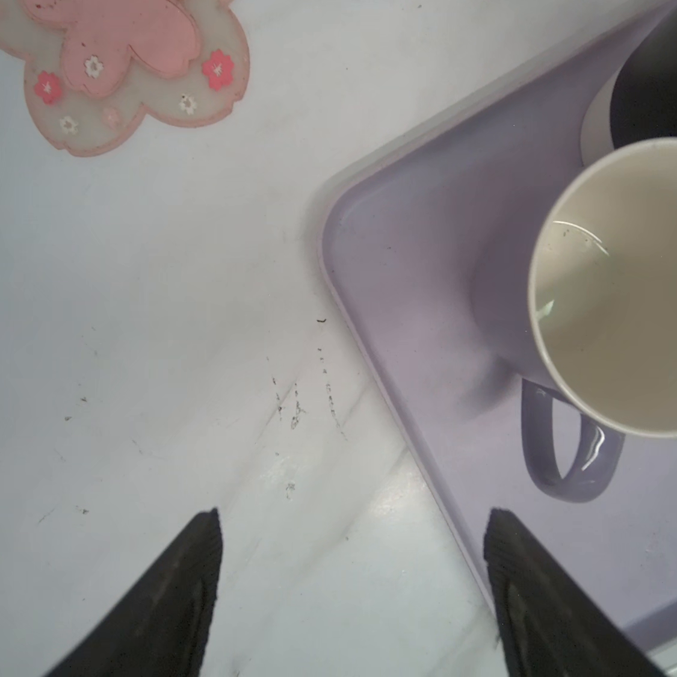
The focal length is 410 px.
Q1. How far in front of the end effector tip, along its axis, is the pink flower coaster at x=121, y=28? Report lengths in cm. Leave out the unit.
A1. 19.0

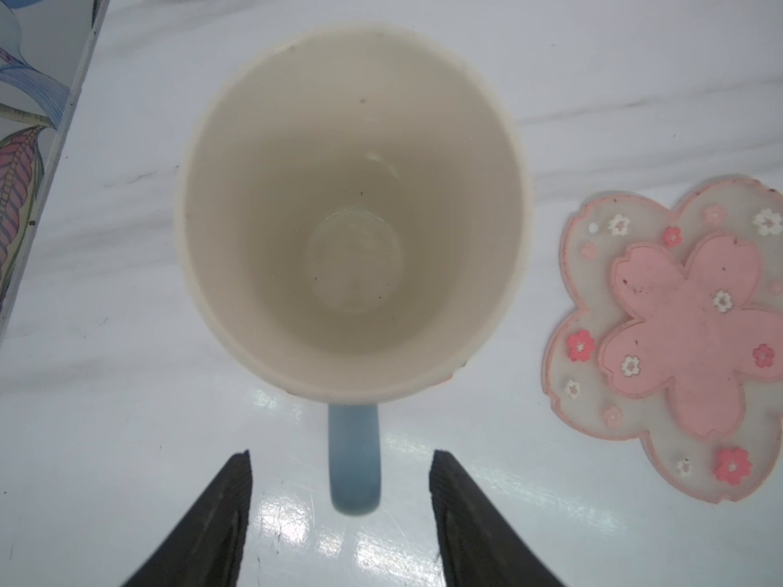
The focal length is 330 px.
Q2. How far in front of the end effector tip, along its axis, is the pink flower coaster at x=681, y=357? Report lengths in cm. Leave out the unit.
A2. 7.4

